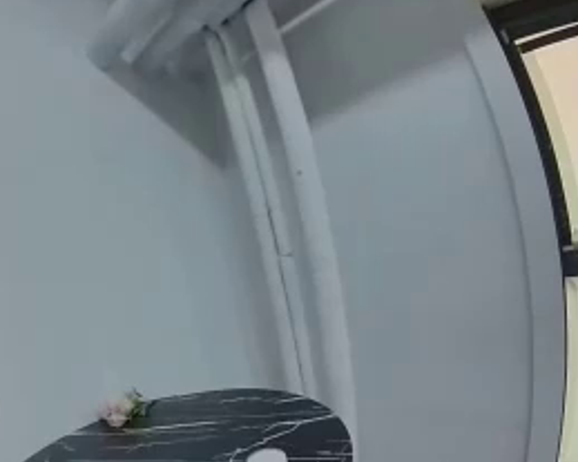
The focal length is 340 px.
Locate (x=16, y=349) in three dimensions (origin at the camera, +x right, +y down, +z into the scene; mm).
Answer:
(-739, 292, 684)

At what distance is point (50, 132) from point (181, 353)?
93.9 centimetres

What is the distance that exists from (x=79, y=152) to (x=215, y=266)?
0.723 metres

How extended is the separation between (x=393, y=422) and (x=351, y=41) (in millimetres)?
1444

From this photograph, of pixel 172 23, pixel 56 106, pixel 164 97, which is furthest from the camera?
pixel 164 97

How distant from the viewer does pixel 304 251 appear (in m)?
1.210

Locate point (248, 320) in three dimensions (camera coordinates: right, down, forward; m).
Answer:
(-0.180, 0.419, 1.572)

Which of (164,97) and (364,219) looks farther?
(164,97)

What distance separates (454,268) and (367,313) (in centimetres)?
35.4

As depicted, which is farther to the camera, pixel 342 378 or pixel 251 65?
pixel 251 65

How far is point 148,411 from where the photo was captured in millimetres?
888

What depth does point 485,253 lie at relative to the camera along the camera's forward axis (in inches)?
42.84

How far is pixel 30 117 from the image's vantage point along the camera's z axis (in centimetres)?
92.6

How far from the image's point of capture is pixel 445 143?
1.146 m

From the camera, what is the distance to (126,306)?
103.1 cm

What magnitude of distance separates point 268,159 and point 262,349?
2.789ft

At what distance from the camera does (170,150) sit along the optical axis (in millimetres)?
1420

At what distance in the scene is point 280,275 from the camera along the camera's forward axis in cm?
122.3

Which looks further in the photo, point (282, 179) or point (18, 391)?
point (282, 179)

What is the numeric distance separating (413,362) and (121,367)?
1052 millimetres

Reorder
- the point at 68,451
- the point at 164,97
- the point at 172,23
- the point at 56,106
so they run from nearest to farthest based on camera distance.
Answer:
the point at 68,451
the point at 56,106
the point at 172,23
the point at 164,97

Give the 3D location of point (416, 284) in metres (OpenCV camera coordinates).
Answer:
(0.448, 0.170, 1.210)

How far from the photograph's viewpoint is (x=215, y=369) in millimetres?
1297
